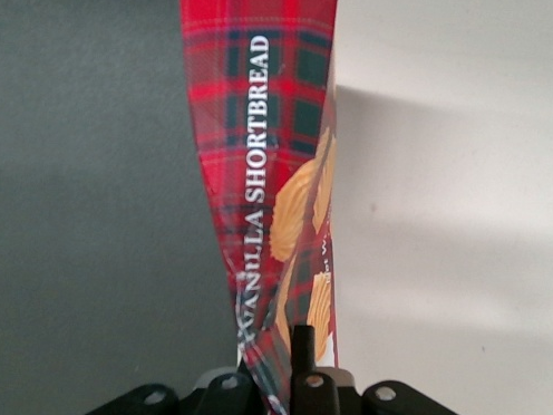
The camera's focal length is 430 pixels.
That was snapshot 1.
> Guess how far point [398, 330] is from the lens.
23.6 cm.
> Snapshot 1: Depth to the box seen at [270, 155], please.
12.1 cm.
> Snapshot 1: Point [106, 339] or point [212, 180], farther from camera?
Point [106, 339].
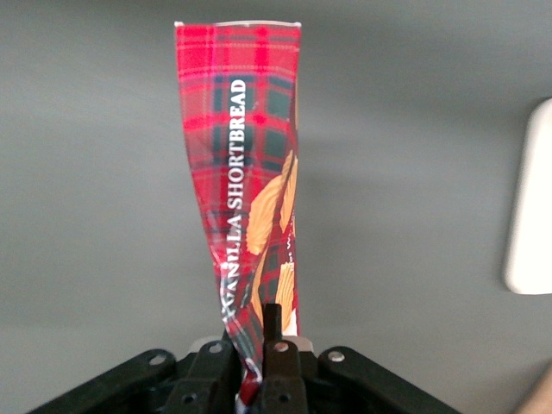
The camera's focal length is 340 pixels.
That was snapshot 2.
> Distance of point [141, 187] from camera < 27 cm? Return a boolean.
False
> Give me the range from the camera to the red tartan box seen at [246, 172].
12.0 cm.
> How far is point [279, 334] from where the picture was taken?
13.0 cm.
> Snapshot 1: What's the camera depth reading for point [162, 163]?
23.7 cm.
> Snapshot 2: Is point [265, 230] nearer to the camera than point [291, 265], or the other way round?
Point [265, 230].
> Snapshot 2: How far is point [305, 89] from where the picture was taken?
37.6 cm.
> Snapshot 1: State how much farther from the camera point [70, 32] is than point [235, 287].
11.7 cm.
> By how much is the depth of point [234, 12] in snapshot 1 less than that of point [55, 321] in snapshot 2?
28.6 cm.
